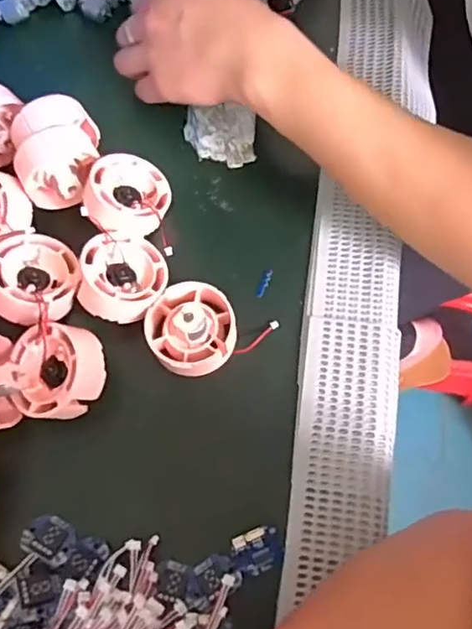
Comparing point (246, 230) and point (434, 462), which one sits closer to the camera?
point (246, 230)

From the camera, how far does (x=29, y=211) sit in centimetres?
39.6

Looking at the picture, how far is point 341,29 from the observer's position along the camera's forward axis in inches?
18.75

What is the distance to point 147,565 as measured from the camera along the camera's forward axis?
1.075 ft

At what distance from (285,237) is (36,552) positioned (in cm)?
24.5

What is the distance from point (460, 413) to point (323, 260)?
0.731 meters

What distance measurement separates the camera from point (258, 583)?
1.068 feet

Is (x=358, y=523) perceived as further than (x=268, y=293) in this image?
No

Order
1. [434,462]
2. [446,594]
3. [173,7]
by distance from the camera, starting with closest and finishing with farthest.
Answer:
[446,594] → [173,7] → [434,462]

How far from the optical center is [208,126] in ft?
1.442

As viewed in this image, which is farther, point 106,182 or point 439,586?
point 106,182

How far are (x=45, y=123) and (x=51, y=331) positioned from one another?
0.480 feet

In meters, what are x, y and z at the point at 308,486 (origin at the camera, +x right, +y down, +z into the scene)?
(0.042, 0.098, 0.340)

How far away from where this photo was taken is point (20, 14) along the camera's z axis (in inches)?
18.80

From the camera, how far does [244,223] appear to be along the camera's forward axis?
0.413 m

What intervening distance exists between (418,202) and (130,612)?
26.9 centimetres

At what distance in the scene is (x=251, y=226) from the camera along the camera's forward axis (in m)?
0.412

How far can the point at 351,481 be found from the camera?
33.9 cm

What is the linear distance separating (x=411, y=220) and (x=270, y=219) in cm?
10.7

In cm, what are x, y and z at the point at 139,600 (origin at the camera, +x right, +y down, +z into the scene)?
(-4.8, 14.2, 30.3)

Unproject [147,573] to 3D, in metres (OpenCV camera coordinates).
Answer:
(-0.047, 0.139, 0.325)

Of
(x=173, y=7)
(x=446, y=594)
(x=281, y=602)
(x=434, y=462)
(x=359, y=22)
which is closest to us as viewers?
(x=446, y=594)

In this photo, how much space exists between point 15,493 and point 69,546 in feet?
0.186
